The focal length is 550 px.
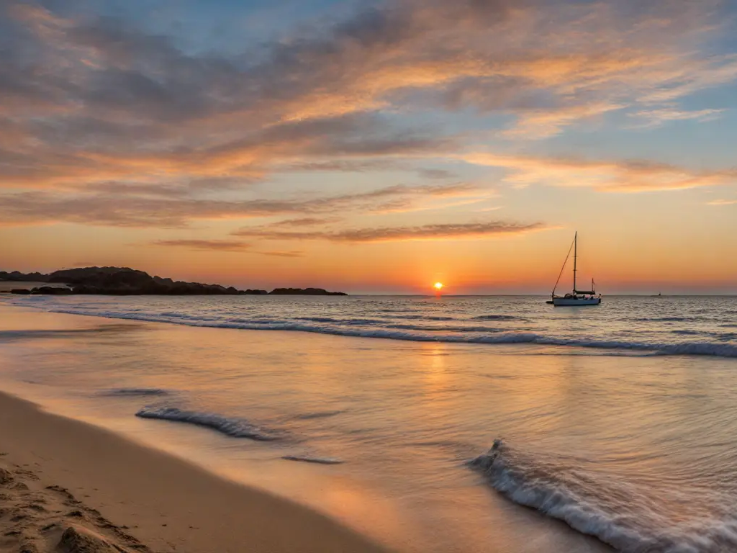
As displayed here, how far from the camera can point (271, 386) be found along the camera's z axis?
11.5 meters

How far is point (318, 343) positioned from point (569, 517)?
18145 mm

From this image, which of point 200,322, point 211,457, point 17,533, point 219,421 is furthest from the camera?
point 200,322

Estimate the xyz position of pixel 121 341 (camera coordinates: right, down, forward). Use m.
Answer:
(-9.46, 2.51, 21.54)

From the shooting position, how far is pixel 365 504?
198 inches

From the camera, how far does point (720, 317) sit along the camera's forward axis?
4975 centimetres

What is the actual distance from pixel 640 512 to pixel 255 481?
11.9 ft

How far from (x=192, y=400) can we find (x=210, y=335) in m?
16.8

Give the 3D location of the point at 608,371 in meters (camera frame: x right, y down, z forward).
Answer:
(6.41, 2.54, 14.40)

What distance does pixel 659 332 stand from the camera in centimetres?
3084

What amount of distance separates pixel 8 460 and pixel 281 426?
3.33 metres

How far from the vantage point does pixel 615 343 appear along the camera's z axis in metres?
22.4

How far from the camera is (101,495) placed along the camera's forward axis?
15.9ft

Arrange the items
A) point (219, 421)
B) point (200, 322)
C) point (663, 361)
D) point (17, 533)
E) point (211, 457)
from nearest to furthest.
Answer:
point (17, 533), point (211, 457), point (219, 421), point (663, 361), point (200, 322)

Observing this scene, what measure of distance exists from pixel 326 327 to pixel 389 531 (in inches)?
1069

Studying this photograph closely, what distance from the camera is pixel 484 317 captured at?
49.9 meters

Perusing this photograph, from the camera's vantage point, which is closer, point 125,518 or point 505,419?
point 125,518

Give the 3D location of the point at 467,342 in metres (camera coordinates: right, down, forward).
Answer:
(4.36, 2.91, 23.97)

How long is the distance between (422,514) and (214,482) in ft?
6.98

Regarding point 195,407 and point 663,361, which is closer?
point 195,407

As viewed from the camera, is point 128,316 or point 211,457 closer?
point 211,457

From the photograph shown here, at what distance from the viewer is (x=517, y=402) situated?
32.1ft

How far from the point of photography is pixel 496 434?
748 centimetres
